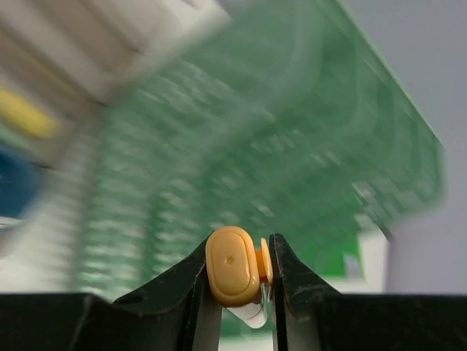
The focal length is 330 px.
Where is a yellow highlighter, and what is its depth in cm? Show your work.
Position in the image: (27, 118)
Edge pixels: (15, 127), (32, 104)
Size in pixels = √((32 − 15)² + (127 − 104)²) = 29 px
Real size ≈ 2.6 cm
Depth = focal length × real size / size in pixels = 330 × 2.6 / 29 = 29.6 cm
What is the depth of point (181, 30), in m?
0.471
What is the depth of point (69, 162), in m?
0.335
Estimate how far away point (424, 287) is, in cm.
92.4
